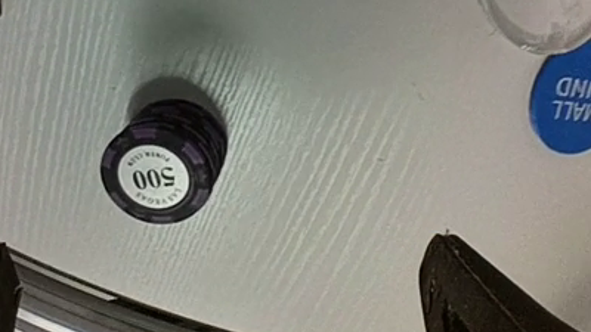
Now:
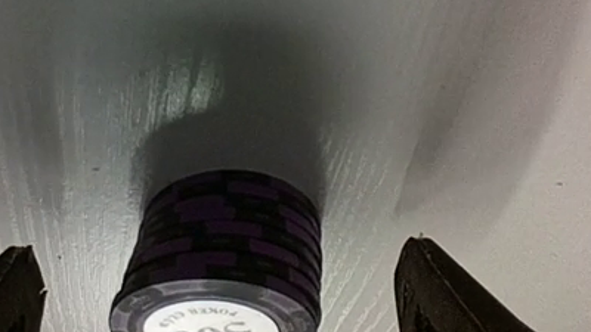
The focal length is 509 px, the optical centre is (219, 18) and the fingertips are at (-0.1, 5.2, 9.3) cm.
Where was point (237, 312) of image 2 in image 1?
[169, 158]
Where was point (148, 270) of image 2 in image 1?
[130, 128]
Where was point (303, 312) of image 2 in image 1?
[203, 165]
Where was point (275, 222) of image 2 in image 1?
[198, 122]
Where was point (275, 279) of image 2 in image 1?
[191, 141]
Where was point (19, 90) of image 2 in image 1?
[86, 37]
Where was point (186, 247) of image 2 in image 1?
[152, 119]
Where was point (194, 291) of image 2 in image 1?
[150, 137]
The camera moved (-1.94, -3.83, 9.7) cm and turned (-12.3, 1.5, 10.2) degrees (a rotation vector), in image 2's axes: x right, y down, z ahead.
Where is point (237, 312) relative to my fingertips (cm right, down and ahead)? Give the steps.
In image 1: (169, 158)
Lens distortion: too large to triangulate
Depth: about 8.0 cm
Right of the camera: about 0.3 cm
Down from the camera: about 5.2 cm
Offset = (right, down, depth) - fingertips = (0.3, 5.2, 8.0) - (-0.1, 5.2, 9.3) = (0.4, 0.0, -1.3) cm
Is that point where the fingertips would close? yes
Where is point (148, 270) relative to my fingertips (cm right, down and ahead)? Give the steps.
In image 1: (130, 128)
Lens distortion: too large to triangulate
Depth: about 8.2 cm
Right of the camera: about -1.3 cm
Down from the camera: about 4.5 cm
Offset = (right, down, depth) - fingertips = (-1.3, 4.5, 8.2) - (-0.1, 5.2, 9.3) = (-1.2, -0.7, -1.1) cm
Is that point where the fingertips would close? maybe
